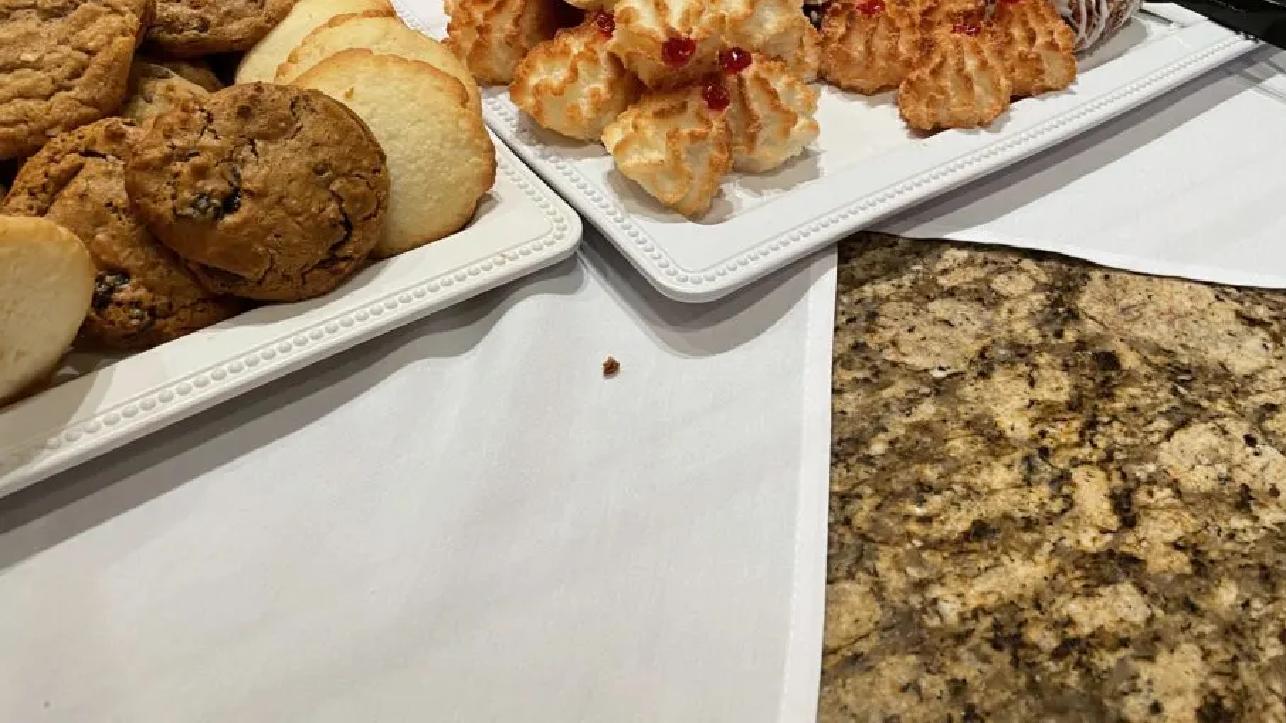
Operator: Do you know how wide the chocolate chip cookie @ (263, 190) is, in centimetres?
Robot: 9.2 cm
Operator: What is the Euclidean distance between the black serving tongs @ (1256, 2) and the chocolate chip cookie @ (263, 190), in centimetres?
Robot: 48.0 cm
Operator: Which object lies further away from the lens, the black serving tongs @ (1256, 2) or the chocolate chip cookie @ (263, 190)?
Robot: the black serving tongs
